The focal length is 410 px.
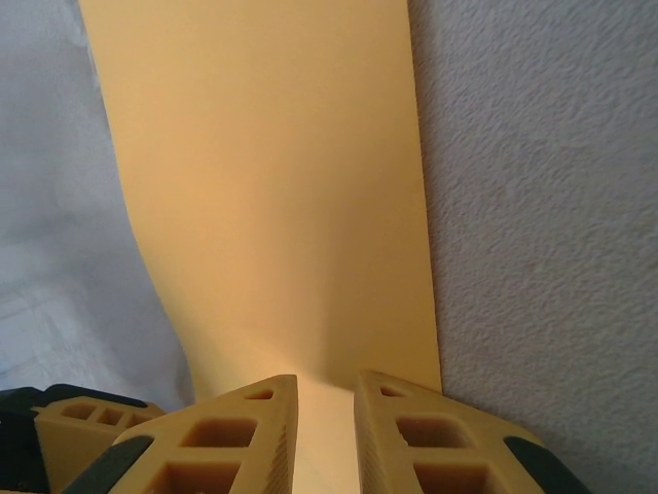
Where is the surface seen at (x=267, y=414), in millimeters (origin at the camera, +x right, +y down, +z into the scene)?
(-10, 30, 71)

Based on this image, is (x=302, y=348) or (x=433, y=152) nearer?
(x=433, y=152)

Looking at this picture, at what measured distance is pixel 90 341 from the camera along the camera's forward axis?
22.2 cm

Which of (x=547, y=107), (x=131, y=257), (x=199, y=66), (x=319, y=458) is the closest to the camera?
(x=547, y=107)

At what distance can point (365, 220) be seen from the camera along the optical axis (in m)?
0.076

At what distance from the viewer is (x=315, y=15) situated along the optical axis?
6.9cm

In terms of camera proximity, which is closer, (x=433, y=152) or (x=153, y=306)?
(x=433, y=152)

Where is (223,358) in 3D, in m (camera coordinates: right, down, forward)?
(-0.033, 0.037, 0.130)

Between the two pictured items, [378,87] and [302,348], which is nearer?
[378,87]

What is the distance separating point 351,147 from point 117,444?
0.202 ft

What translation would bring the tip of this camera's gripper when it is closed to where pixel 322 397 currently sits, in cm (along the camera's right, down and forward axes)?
(-0.2, 0.5, 0.9)

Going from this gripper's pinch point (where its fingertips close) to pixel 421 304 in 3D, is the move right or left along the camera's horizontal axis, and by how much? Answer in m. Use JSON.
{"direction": "right", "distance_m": 0.017}

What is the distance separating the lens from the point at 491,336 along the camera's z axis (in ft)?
0.224

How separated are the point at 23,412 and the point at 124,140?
0.350 feet

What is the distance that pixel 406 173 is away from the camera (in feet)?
0.222

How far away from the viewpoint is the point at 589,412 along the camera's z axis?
62 mm

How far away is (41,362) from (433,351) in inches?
14.82

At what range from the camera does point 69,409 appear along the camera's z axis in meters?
0.156

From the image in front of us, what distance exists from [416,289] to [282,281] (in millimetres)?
36

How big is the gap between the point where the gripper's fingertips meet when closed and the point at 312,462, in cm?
3.7

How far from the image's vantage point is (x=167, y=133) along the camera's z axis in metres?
0.109

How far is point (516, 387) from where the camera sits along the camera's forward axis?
0.068 m

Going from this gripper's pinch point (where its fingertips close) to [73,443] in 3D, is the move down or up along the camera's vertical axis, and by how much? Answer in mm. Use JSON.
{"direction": "down", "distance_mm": 39}

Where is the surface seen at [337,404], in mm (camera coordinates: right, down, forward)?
(3, 40, 100)

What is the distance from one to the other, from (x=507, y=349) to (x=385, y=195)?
3.3 centimetres

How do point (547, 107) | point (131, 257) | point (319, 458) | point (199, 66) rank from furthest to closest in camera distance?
1. point (131, 257)
2. point (319, 458)
3. point (199, 66)
4. point (547, 107)

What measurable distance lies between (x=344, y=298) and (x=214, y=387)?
0.081 metres
